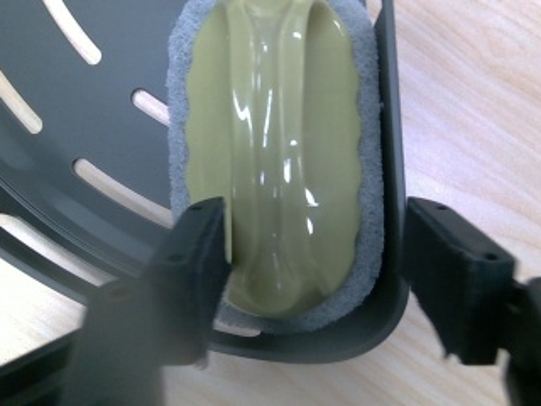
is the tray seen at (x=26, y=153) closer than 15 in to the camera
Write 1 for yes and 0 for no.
1
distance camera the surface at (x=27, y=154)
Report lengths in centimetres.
Maybe 16.9 cm.
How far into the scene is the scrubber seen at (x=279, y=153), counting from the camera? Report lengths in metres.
0.098 m.
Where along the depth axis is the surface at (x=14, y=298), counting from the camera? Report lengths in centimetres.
About 17.2 cm from the camera.
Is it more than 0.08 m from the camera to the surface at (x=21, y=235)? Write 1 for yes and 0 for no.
1
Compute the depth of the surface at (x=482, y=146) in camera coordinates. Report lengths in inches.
The depth is 6.2 in.
